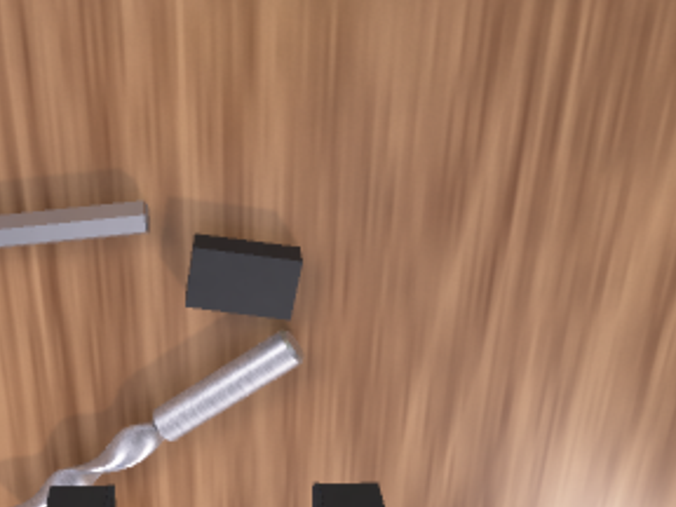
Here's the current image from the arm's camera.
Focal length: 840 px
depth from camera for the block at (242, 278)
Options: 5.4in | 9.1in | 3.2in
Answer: 9.1in
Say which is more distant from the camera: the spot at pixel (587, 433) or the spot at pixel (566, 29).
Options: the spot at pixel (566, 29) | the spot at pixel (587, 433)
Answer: the spot at pixel (587, 433)
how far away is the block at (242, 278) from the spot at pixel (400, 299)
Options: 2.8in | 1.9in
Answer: 1.9in
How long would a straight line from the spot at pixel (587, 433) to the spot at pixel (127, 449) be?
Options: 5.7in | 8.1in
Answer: 5.7in
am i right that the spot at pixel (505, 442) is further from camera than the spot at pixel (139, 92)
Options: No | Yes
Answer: Yes
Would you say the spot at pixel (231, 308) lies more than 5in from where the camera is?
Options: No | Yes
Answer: Yes
